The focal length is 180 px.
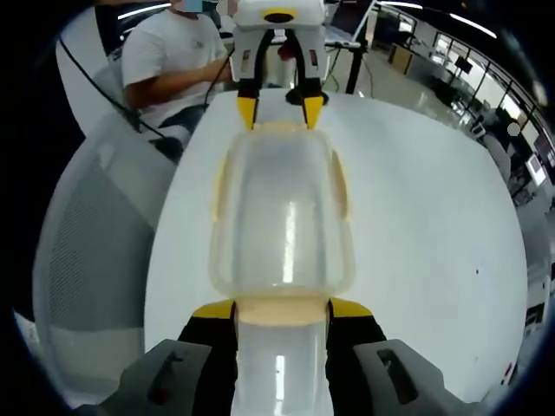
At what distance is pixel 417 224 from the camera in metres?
0.241

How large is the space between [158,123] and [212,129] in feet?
1.138

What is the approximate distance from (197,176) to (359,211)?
26.1cm

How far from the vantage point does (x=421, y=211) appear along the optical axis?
251 mm

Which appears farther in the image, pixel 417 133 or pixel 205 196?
pixel 417 133

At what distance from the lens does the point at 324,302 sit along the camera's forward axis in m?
0.107

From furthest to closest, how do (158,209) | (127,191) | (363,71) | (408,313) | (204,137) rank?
1. (363,71)
2. (204,137)
3. (158,209)
4. (127,191)
5. (408,313)

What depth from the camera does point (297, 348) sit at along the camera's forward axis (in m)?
0.172

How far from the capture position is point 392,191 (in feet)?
0.878

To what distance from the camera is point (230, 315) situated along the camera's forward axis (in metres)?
0.087

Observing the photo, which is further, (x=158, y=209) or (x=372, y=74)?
(x=372, y=74)

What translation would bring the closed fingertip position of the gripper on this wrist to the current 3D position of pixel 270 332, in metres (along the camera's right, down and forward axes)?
(-0.022, 0.084, 0.054)

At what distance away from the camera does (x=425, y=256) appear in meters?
0.217

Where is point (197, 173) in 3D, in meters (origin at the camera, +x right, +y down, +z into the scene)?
(-0.139, -0.067, 0.280)

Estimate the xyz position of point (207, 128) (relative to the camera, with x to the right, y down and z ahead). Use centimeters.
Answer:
(-15.3, -17.9, 33.5)

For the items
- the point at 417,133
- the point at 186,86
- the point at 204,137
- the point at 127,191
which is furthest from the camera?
the point at 186,86

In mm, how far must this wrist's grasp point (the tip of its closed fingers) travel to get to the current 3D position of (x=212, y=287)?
128

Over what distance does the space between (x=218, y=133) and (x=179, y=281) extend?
0.276m

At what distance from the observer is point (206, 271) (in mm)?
213

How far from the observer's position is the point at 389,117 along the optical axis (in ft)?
1.234

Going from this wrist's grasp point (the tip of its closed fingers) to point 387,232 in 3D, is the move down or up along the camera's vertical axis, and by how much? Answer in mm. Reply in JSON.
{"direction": "up", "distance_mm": 27}

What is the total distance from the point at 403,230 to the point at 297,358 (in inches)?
9.19

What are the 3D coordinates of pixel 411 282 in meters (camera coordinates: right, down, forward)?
(0.188, 0.100, 0.201)

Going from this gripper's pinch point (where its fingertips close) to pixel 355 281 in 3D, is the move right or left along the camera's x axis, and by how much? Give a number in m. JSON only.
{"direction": "right", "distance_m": 0.084}

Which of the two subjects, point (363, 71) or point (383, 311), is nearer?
point (383, 311)

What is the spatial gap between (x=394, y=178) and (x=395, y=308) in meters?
0.219

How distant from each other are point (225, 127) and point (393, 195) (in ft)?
1.120
